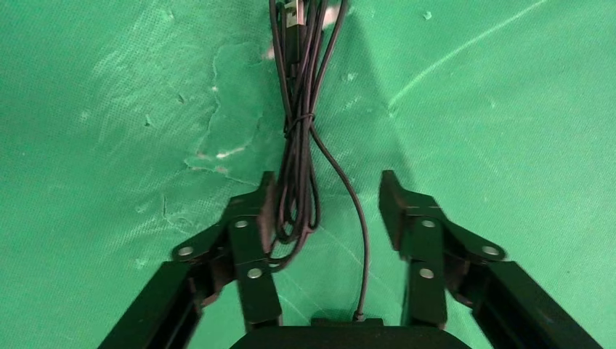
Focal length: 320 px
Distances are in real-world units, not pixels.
* **point [294, 90] ↔ point [100, 167] distance:** 7.6 centimetres
* **point [200, 75] range from camera:** 11.6 centimetres
* **point [79, 177] → point [243, 81] length:** 6.9 centimetres
* **point [79, 177] distance to camera:** 11.3 centimetres
* **point [243, 81] camera distance:** 11.9 centimetres
* **depth of point [28, 229]:** 11.2 centimetres
* **point [294, 90] depth from viewpoint:** 11.6 centimetres
